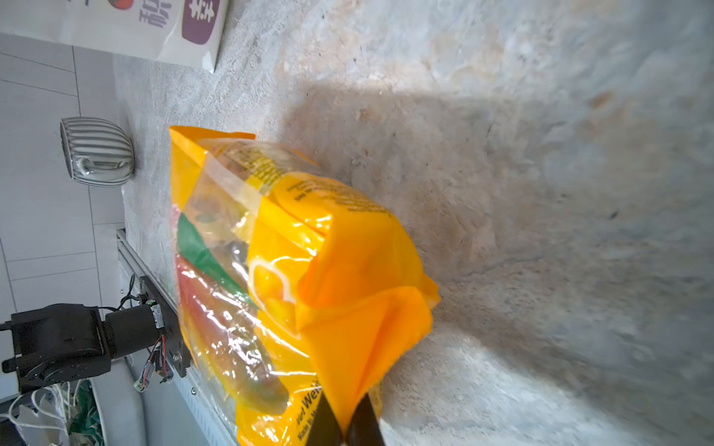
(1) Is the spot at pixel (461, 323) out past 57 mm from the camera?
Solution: yes
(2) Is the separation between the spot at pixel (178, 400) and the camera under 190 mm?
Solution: no
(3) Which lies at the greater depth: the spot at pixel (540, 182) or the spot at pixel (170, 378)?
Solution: the spot at pixel (170, 378)
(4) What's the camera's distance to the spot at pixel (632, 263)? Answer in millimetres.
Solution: ~80 mm
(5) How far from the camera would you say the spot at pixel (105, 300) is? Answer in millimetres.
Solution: ~604 mm
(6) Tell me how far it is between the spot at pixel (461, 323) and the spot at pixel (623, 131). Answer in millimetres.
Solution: ~84 mm
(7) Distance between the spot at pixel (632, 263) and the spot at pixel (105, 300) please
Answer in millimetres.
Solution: ~858 mm
